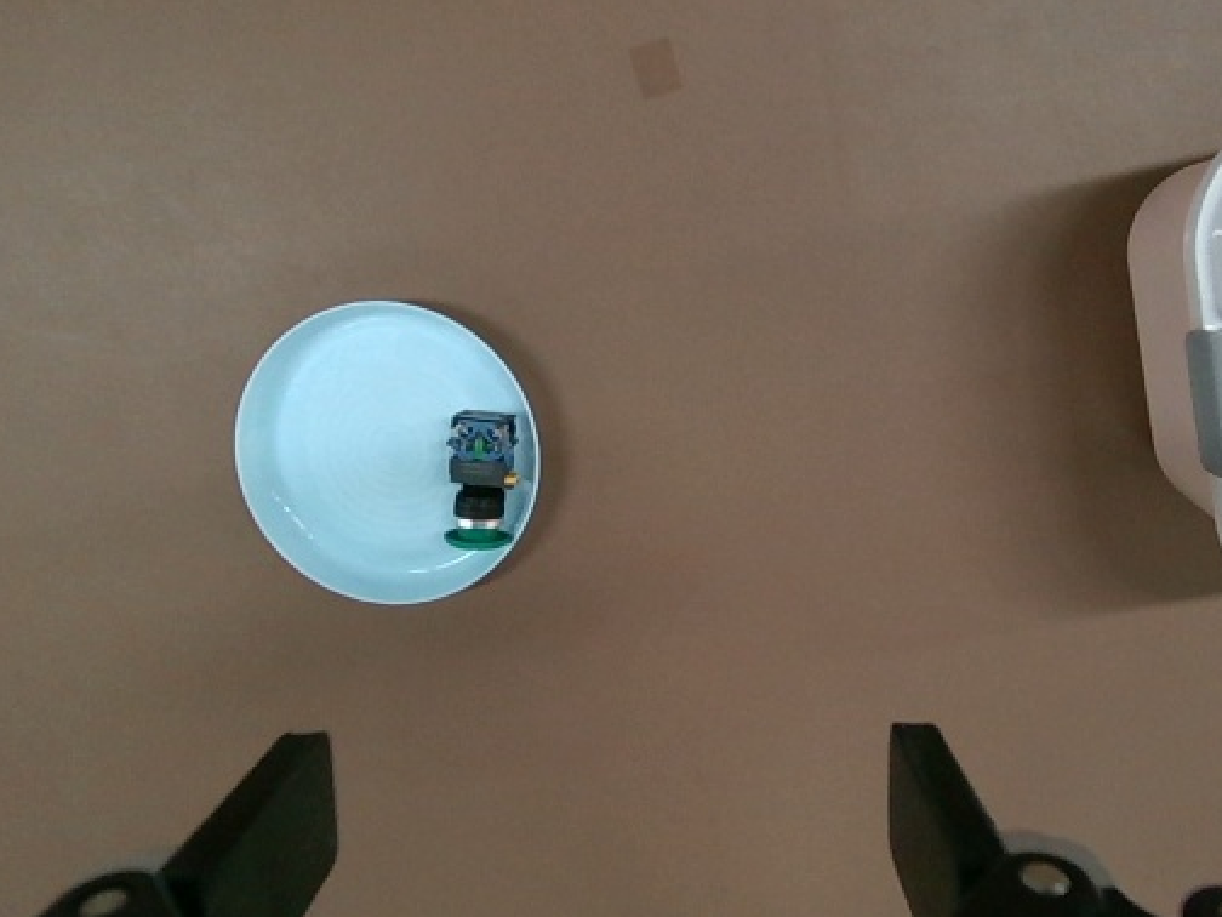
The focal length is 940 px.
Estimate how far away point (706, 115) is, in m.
0.534
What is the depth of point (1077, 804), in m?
0.586
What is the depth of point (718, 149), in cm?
53.6
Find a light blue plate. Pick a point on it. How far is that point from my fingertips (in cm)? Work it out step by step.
Where the fingertips would meet: pixel (617, 744), depth ≈ 16.4 cm
Light blue plate: pixel (347, 403), depth ≈ 57.1 cm
Ahead = object depth - fingertip depth = 57.1 - 16.4 = 40.7 cm
Right of the fingertips ≈ -19.0 cm
Down from the fingertips ≈ -5.3 cm
Straight-line distance = √(ahead² + right² + down²) = √(40.7² + (-19.0)² + (-5.3)²) = 45.2 cm
